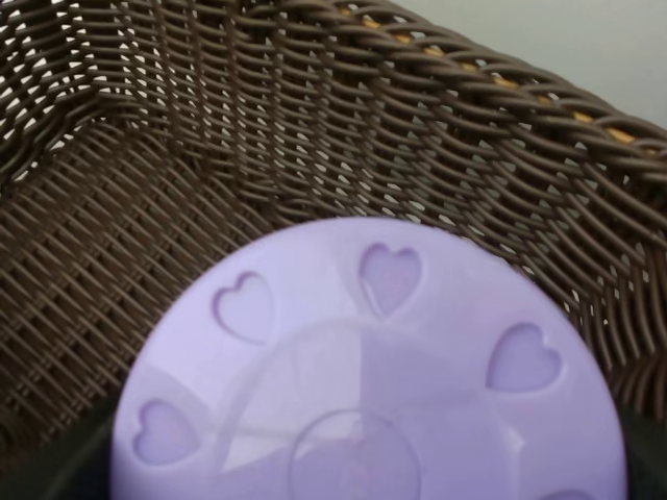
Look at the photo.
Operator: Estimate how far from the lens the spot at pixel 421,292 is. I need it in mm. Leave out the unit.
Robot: 87
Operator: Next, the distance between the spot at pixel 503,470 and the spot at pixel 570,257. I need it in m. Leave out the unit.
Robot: 0.159
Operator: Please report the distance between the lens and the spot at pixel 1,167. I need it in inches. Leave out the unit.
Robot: 11.4
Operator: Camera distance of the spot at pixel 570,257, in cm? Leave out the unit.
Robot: 22.5
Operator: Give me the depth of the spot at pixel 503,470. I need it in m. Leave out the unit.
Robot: 0.080
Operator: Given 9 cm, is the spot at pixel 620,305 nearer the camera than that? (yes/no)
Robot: No.
